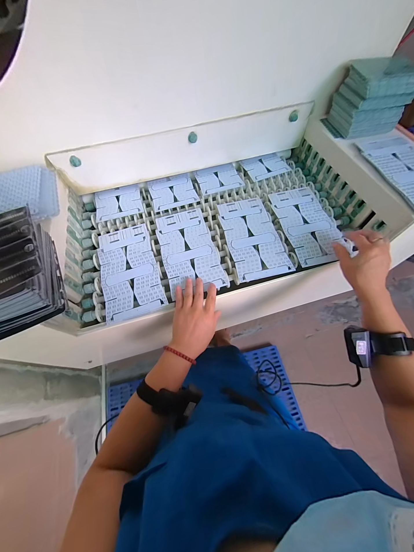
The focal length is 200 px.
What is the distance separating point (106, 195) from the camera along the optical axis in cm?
60.6

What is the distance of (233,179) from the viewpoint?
0.622 meters

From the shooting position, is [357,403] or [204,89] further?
[357,403]

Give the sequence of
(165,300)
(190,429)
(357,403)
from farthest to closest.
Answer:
1. (357,403)
2. (165,300)
3. (190,429)

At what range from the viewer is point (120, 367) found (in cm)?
128.6

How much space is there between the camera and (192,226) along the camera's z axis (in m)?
0.532

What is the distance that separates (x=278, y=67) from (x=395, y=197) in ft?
1.941

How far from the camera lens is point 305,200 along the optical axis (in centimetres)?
56.9

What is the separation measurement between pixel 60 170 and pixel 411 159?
852mm

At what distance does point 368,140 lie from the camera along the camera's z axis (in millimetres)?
512

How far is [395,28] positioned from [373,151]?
29.5 cm

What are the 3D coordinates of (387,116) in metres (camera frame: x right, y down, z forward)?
(0.451, -0.399, 0.513)

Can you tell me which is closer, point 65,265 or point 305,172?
point 65,265

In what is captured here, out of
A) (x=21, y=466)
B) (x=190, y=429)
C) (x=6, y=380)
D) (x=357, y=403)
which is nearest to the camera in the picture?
(x=190, y=429)

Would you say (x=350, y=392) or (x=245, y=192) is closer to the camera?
(x=245, y=192)

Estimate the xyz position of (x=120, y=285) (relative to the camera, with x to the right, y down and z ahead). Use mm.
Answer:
(-195, 21, 460)

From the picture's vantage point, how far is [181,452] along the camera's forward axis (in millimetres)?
252

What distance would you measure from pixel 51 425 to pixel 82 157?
58.14 inches

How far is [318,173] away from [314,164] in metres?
0.029

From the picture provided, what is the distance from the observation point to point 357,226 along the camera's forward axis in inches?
21.18

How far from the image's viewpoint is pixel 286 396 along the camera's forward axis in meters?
1.146

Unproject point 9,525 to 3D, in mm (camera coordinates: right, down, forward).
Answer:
(-1028, 1300, 1069)

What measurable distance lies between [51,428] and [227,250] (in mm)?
1515
